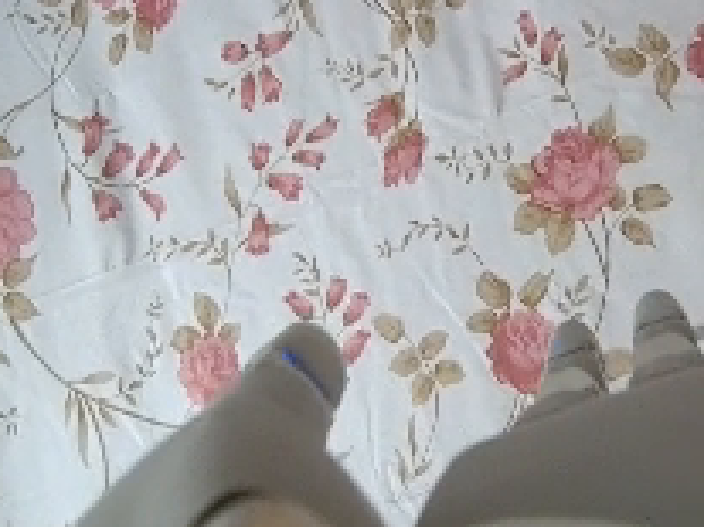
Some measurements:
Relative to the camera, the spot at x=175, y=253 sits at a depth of 58.0 centimeters.
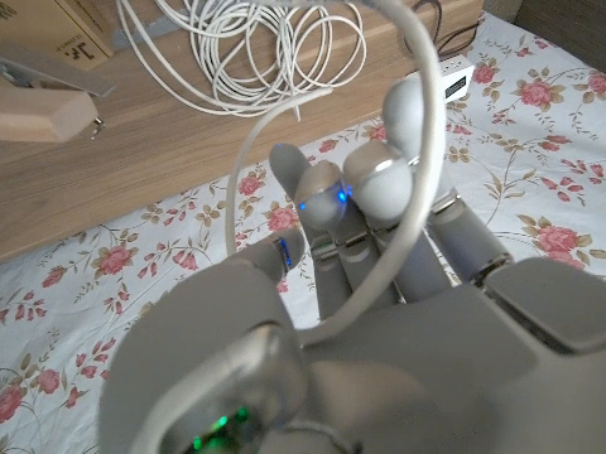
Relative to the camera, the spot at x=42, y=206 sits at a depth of 54.2 centimeters.
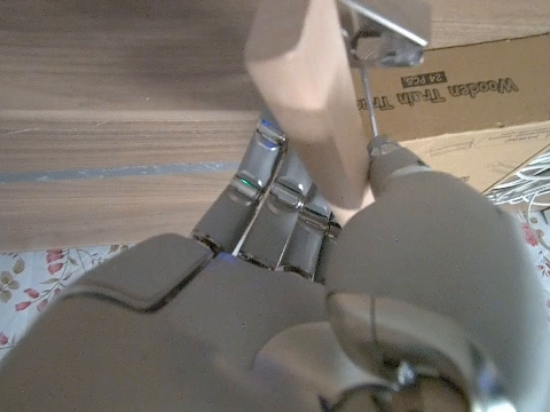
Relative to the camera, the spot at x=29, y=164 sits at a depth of 27.9 centimeters.
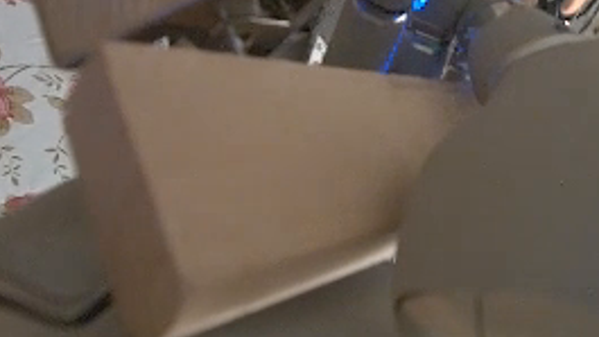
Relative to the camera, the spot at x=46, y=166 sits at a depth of 55.0 centimeters.
